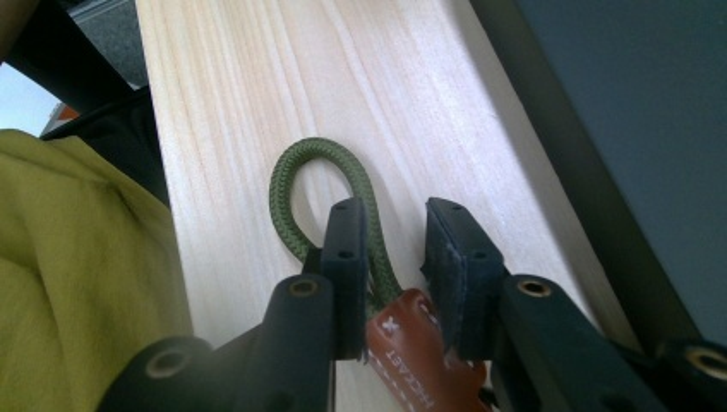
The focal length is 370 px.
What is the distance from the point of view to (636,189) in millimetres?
114

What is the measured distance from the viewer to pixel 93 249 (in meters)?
0.178

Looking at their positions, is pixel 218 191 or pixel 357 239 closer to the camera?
pixel 357 239

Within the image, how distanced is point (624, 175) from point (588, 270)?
32 millimetres

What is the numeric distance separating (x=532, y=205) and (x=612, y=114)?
4.1 cm

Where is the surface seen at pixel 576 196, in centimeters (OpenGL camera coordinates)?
(6.8, 0.3, -11.7)

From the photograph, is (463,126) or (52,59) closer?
(463,126)

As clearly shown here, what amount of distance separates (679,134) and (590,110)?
26 millimetres

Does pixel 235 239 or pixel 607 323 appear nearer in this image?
pixel 607 323

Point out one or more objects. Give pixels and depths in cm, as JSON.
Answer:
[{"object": "brown leather tag", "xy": [403, 342], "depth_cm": 8.4}]

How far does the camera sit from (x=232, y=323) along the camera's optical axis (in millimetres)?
124

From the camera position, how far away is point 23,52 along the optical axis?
29.9 centimetres

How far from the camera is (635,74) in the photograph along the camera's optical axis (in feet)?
0.403

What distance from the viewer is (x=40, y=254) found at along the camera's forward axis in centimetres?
17.3

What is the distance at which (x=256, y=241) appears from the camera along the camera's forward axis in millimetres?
130

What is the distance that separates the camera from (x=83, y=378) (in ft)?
0.499

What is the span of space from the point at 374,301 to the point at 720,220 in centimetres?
10.4

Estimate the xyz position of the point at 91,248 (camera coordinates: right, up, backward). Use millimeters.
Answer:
(-131, -21, -178)
